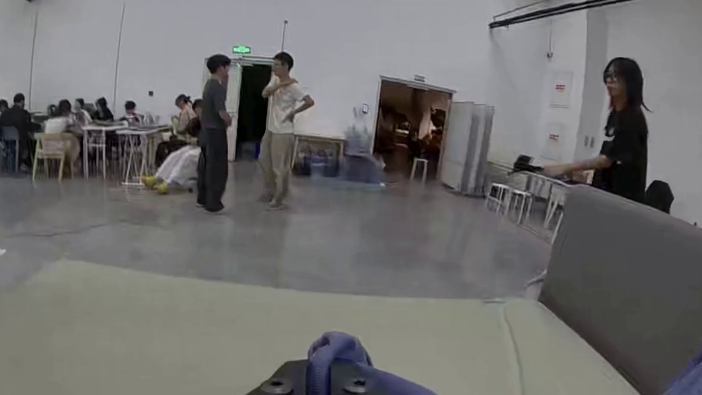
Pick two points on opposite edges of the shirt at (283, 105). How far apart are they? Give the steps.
True span ≈ 62.2 cm
Opposite edges: (274, 133), (292, 79)
Span in pixels = √((292 - 274)² + (133 - 79)²) = 57 px
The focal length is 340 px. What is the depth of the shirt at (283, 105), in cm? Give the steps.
Depth = focal length × true span / span in pixels = 340 × 62.2 / 57 = 371.0 cm
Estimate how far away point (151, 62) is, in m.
6.053
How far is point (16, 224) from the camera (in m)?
2.480
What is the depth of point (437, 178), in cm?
734.9
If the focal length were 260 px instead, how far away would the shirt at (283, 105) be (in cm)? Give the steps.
Depth = focal length × true span / span in pixels = 260 × 62.2 / 57 = 283.7 cm
